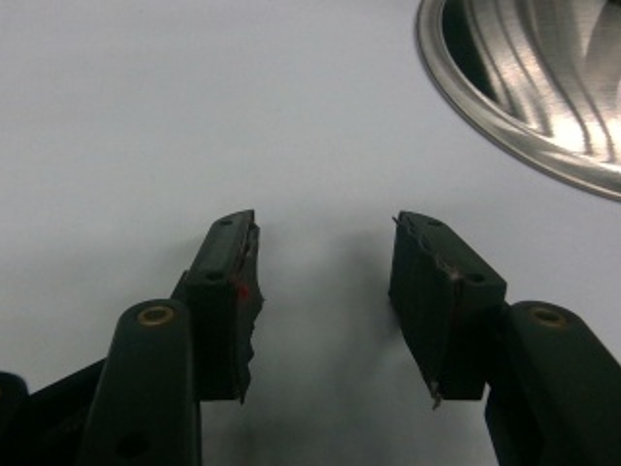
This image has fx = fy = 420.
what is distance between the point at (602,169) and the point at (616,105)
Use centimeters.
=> I get 2.9 centimeters.
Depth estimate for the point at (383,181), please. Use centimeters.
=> Its depth is about 13.2 centimeters.
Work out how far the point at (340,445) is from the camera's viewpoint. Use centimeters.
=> Depth: 9.4 centimeters.
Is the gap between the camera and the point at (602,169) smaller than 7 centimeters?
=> no
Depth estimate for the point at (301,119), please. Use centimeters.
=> Around 14.4 centimeters.
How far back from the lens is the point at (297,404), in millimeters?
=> I'd estimate 98 millimeters.
